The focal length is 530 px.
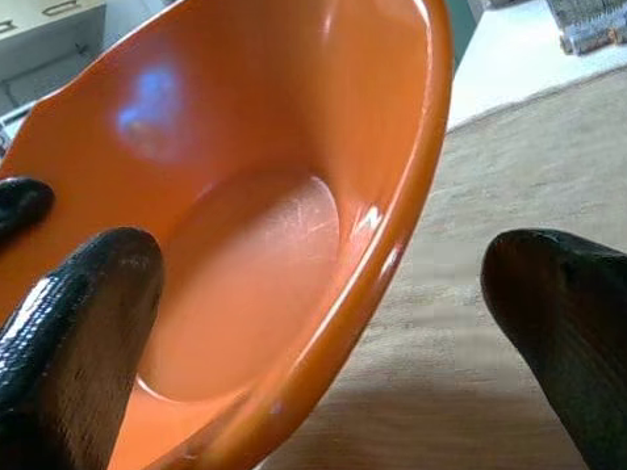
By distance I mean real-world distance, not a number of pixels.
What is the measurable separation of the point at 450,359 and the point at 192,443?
0.394 ft

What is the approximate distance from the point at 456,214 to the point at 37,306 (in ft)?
0.719

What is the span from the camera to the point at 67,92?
22.6cm

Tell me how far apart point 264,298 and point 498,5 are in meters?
0.644

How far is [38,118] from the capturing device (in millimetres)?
227

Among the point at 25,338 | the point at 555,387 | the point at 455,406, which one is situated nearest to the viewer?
the point at 25,338

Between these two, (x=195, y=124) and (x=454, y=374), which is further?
(x=195, y=124)

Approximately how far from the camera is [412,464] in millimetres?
146

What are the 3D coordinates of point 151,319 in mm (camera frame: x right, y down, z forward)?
(-31, 16, 101)

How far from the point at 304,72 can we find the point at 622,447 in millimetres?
139

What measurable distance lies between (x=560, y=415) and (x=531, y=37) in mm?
465

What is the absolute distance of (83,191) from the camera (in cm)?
21.8

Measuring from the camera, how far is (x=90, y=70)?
0.737 ft

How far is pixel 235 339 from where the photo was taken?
165 millimetres

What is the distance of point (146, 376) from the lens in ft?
0.597

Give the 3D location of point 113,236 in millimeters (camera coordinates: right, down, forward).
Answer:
(-33, 0, 87)

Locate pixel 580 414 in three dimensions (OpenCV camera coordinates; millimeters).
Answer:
(39, 26, 80)

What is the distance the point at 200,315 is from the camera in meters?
0.182

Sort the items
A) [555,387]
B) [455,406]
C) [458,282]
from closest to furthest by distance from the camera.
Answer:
[555,387]
[455,406]
[458,282]

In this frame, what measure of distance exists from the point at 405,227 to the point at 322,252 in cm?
9.3

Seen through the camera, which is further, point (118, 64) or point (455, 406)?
point (118, 64)

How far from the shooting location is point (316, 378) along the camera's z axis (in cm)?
6.6

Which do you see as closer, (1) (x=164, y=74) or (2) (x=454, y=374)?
(2) (x=454, y=374)
